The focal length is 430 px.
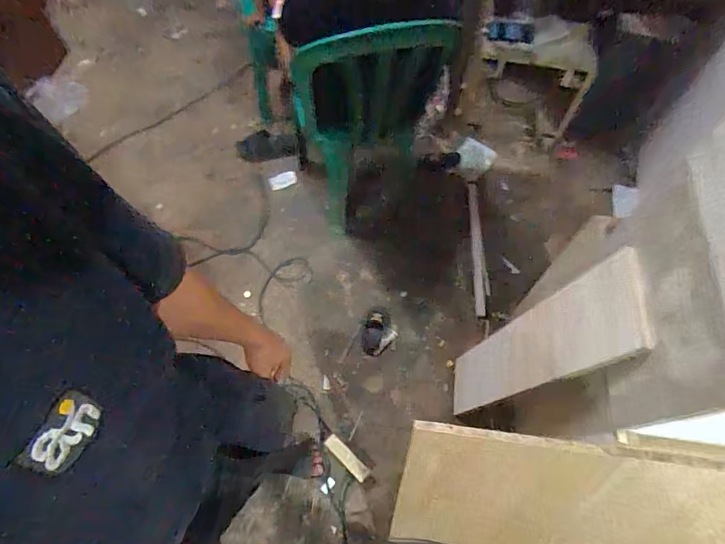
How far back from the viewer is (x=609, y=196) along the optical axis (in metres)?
1.773

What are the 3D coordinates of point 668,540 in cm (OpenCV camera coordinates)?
(68.1, 59.8, 95.4)

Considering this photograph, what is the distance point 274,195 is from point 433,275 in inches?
28.68

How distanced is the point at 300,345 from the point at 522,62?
1352mm

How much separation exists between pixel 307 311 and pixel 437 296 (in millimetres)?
481

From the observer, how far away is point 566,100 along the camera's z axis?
1.672m

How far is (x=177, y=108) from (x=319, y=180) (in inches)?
30.95

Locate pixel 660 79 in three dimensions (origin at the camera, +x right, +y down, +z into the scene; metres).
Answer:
(1.023, -0.658, 1.467)

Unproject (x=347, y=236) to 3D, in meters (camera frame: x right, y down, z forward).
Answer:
(-0.059, -0.137, 1.675)

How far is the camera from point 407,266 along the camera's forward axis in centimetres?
162.5

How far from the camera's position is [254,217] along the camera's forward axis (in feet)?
5.798

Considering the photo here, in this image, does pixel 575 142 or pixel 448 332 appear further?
pixel 575 142

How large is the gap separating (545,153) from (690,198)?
4.310 feet

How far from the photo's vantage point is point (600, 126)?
170.6 cm

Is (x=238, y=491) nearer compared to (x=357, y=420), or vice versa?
(x=238, y=491)

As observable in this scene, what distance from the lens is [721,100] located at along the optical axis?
140.8 cm

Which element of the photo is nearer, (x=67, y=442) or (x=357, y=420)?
(x=67, y=442)

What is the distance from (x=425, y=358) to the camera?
145.0 cm

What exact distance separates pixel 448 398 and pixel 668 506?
614 mm

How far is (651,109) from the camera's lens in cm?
156.2

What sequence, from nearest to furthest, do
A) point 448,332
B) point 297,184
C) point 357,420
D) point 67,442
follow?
point 67,442
point 357,420
point 448,332
point 297,184

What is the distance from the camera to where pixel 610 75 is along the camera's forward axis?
1535 millimetres

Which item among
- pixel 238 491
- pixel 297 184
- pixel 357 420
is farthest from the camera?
pixel 297 184
